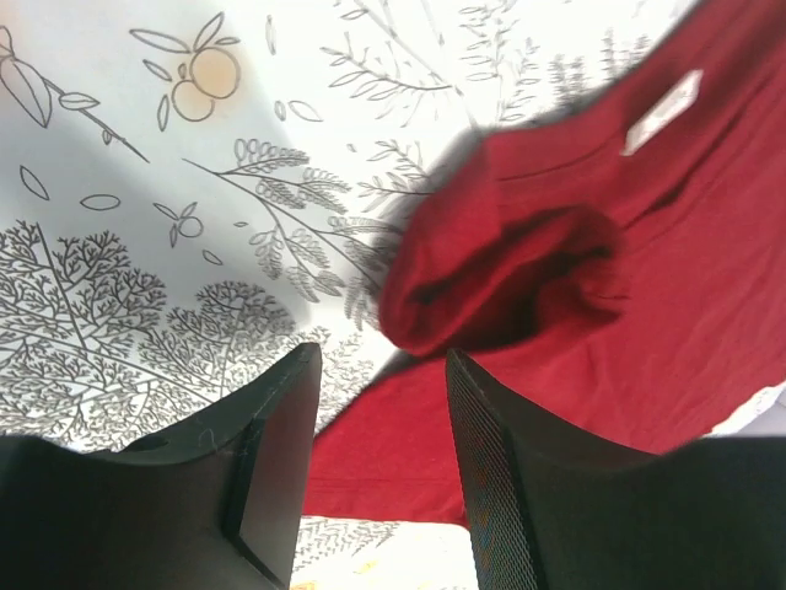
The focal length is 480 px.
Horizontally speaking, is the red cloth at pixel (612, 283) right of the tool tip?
Yes.
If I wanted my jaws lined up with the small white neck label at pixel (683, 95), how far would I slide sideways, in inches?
4.1 inches right.
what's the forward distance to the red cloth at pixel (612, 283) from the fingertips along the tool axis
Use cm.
Around 3.4 centimetres.
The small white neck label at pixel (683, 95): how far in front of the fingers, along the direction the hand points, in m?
Around 0.077 metres.
